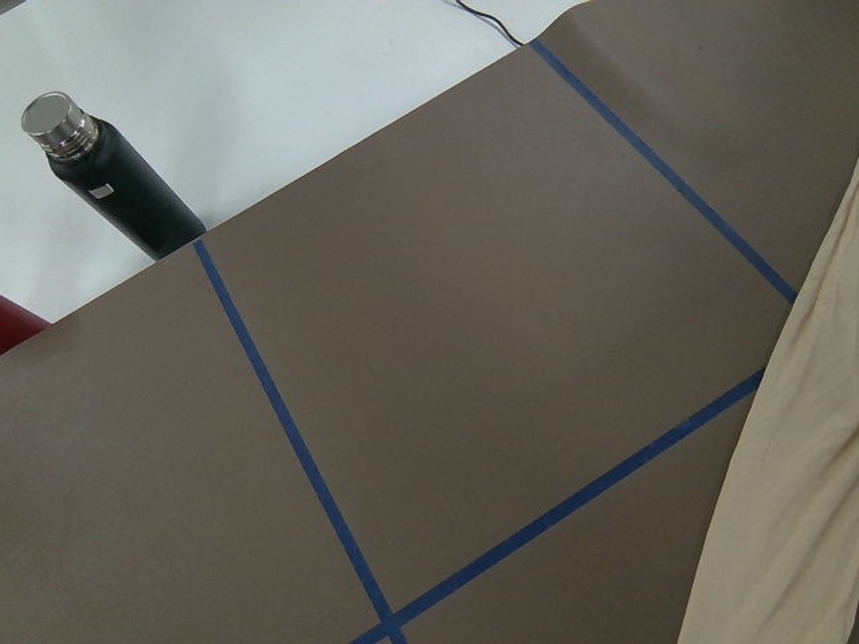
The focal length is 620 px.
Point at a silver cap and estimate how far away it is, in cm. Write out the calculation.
Pixel: (55, 121)
Edge pixels: (34, 101), (85, 151)
Span in the image = √((85 - 34)² + (151 - 101)²) = 71 px
True span ≈ 6.2 cm
Depth = focal length × true span / span in the image = 620 × 6.2 / 71 = 54.1 cm
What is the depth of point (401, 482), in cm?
49.4
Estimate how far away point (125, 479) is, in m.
0.532
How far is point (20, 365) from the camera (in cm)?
59.4
